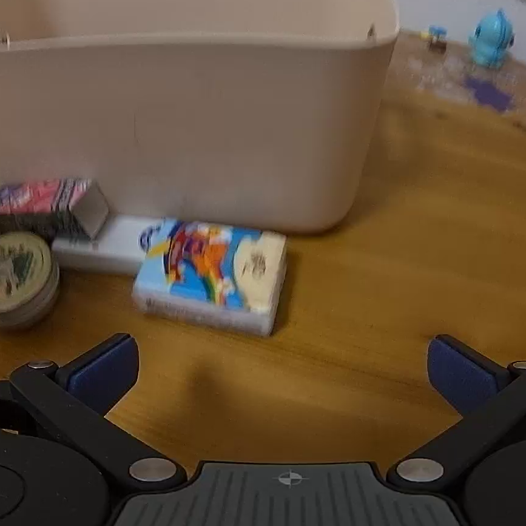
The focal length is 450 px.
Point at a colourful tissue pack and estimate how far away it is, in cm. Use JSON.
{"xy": [214, 275], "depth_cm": 20.2}
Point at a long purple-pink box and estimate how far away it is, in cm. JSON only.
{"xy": [26, 205], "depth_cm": 20.6}
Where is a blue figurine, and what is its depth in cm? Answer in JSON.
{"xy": [493, 39], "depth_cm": 45.3}
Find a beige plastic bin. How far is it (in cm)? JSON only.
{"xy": [147, 124], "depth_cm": 18.8}
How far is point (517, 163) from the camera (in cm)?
33.0
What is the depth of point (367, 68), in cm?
17.6
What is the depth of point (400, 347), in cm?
20.5
